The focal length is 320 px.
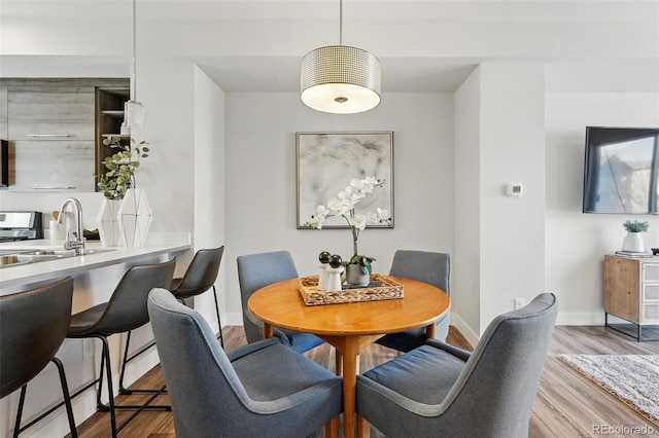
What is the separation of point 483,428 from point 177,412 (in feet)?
3.01

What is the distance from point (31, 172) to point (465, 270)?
14.2ft

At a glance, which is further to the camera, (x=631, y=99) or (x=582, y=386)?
(x=631, y=99)

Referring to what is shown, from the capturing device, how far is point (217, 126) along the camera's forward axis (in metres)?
3.12

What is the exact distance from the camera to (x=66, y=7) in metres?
2.52

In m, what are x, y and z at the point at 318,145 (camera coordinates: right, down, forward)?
(-0.11, -0.76, 3.27)

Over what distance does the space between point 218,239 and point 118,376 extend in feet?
4.57

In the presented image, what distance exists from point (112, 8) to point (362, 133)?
2.36 m

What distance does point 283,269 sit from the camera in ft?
7.45

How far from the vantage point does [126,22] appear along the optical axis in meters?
2.62

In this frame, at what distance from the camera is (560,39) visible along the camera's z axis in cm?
260

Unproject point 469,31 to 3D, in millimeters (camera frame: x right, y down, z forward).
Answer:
(1149, -1548, 2598)

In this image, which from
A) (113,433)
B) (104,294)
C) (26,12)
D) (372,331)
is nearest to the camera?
(372,331)

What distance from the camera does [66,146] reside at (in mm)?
3088

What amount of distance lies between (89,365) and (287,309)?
1.34m

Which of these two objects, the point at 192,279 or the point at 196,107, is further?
the point at 196,107

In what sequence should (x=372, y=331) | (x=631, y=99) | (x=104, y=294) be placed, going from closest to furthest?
1. (x=372, y=331)
2. (x=104, y=294)
3. (x=631, y=99)

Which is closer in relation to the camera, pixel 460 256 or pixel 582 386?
pixel 582 386

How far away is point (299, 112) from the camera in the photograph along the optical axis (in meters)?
3.29

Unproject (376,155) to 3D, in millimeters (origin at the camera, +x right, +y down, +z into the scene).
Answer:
(485, -656, 3266)

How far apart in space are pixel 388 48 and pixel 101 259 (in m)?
2.53

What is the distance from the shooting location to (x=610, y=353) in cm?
256

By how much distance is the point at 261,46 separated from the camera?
8.50ft
